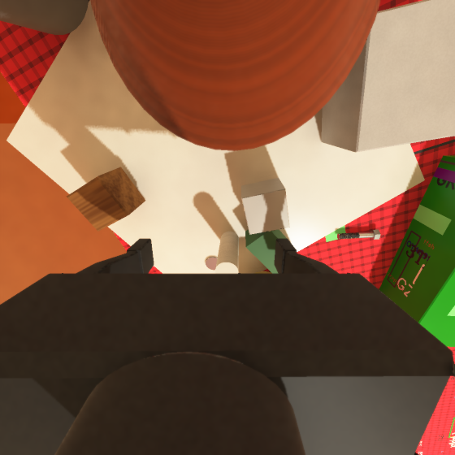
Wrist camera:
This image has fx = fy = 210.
For the fingers to line up with the cube at pixel (265, 205), the hand should shift 41mm to the right.
Measured from the camera, the bolt is 200mm away.
The distance between the lens and the bottle is 30mm.
Measured in the wrist cam image, the cube at pixel (398, 81)'s vertical distance from the end effector's aim line is 112mm up.
The forward distance from the fingertips along the tool axis to the block at pixel (264, 247) is 10mm.
The Euclidean distance from the gripper fingertips to the cylinder is 13mm.
The side offset from the fingertips to the bolt works out to 140mm to the right.
The gap from the gripper tips to the coin is around 60mm.
